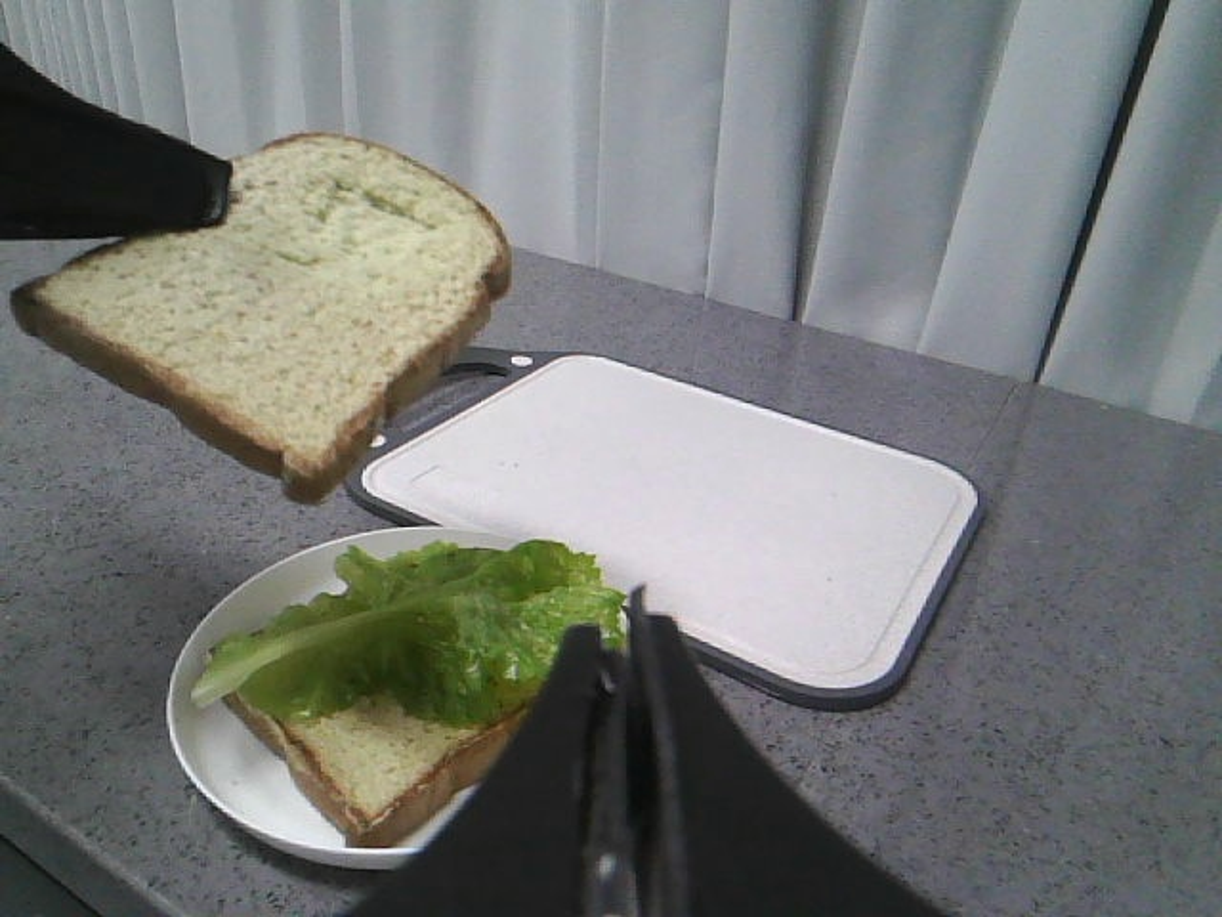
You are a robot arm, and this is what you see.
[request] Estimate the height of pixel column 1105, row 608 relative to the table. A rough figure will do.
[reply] 0 in.
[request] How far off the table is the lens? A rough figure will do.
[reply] 11 in.
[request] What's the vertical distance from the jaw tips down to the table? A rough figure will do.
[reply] 8 in.
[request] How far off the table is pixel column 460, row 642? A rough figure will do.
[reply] 2 in.
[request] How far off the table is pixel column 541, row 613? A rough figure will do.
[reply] 2 in.
